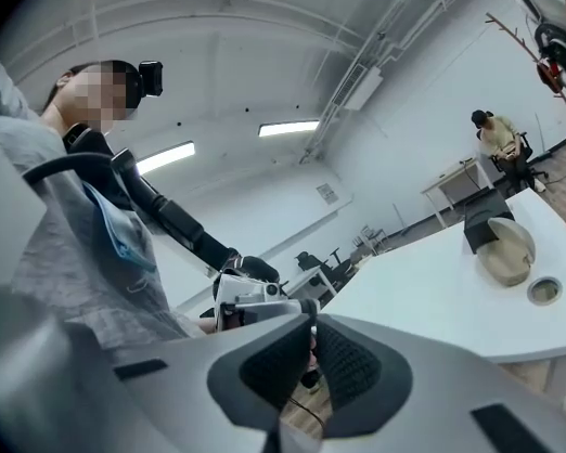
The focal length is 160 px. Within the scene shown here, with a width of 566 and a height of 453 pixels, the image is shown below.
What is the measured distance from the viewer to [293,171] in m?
3.77

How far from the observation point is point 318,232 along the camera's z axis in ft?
11.01

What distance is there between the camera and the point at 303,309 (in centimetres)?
12.5

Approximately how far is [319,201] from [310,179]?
0.60 m

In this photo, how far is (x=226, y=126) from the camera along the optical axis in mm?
2289

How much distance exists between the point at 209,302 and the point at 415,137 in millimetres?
4568

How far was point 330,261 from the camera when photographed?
9.930ft

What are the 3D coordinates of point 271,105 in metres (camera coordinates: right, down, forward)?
(-0.244, -1.965, 2.372)

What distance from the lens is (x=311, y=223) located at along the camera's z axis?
3.37m

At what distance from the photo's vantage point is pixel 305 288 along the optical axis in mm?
2745

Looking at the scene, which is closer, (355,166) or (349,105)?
(349,105)

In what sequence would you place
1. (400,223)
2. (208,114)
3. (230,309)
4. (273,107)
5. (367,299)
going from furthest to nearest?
(400,223) > (273,107) > (208,114) > (367,299) > (230,309)

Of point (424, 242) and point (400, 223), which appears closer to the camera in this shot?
point (424, 242)

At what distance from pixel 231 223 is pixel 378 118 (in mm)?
3534

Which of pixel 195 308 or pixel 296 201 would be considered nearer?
pixel 195 308

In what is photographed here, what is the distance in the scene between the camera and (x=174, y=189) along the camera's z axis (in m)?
2.63

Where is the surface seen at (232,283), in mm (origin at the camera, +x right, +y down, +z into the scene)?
(-73, 79, 224)

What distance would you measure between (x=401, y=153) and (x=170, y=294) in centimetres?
477.6

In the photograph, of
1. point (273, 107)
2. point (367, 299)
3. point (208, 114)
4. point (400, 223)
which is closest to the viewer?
point (367, 299)

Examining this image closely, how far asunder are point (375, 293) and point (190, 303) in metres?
2.77

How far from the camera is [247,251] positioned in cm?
284.1

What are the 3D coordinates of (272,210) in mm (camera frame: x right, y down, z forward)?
(-206, -310, 3250)

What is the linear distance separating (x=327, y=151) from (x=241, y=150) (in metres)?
2.34
